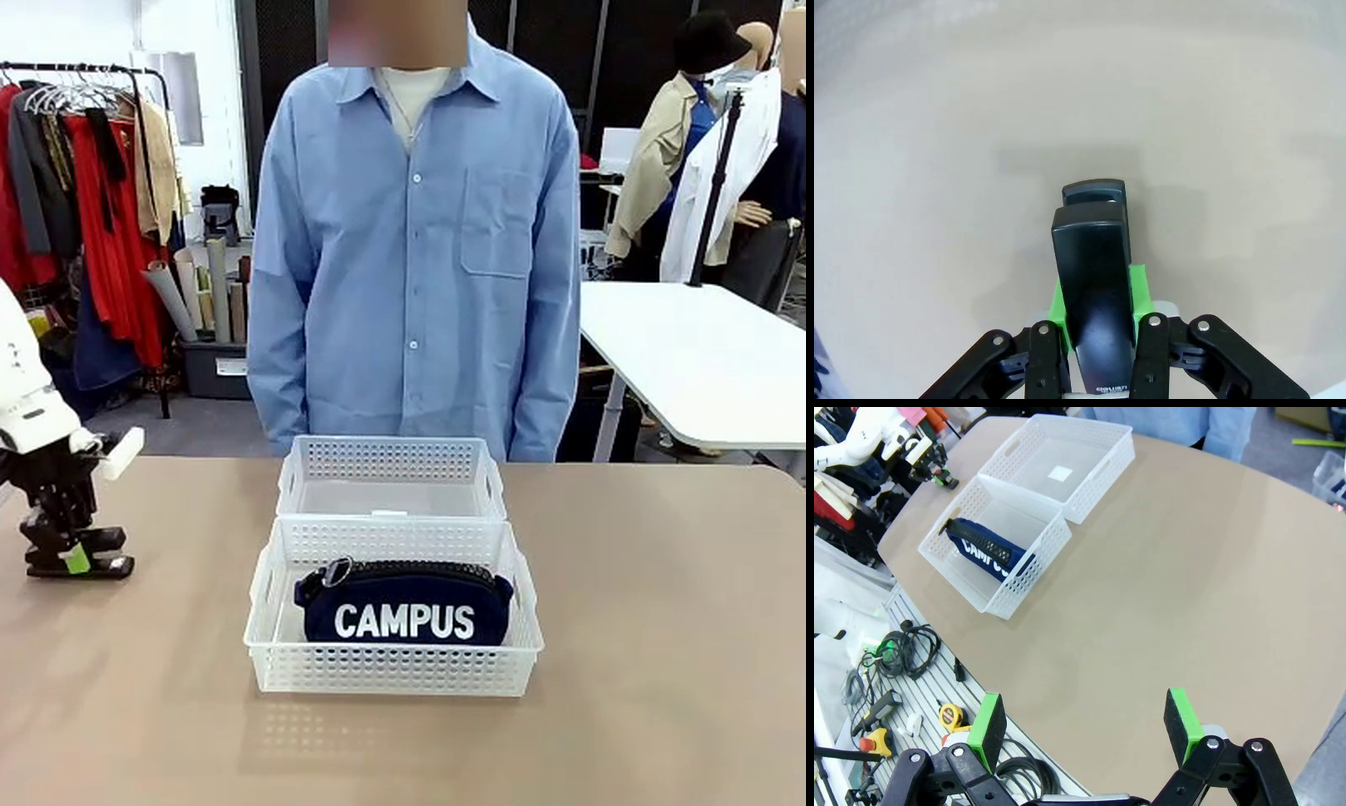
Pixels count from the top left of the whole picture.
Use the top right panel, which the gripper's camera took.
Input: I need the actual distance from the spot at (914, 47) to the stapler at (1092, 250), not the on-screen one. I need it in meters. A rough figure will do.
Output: 0.17 meters.
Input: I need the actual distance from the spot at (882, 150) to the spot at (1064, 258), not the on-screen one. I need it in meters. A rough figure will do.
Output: 0.15 meters.
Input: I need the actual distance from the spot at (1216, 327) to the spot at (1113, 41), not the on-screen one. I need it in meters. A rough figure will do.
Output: 0.15 meters.
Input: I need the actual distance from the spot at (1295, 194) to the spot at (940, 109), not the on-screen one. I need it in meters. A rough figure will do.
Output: 0.23 meters.
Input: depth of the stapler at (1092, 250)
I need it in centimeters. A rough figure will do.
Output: 11 centimeters.
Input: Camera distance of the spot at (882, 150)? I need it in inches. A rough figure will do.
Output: 7 inches.
